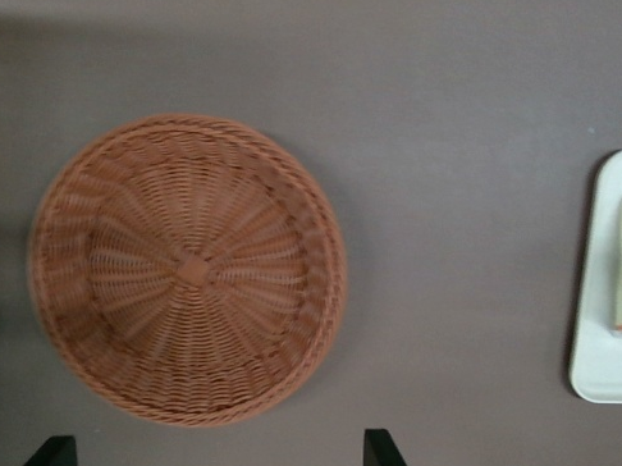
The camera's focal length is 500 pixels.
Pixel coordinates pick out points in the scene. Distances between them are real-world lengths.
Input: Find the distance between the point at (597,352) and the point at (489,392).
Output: 11.9 cm
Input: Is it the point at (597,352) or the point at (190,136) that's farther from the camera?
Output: The point at (597,352)
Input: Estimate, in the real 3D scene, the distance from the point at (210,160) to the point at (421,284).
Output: 24.6 cm
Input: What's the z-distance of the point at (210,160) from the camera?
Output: 48.1 cm
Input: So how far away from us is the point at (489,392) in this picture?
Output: 52.9 cm
